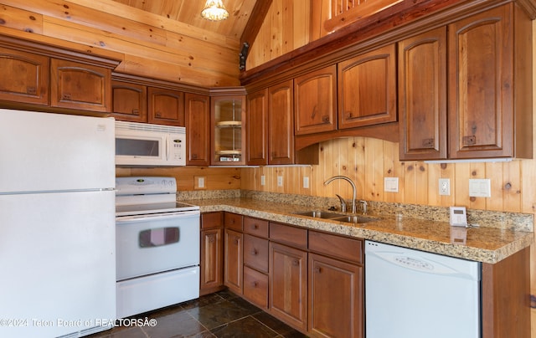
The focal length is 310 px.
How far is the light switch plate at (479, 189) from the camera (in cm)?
192.1
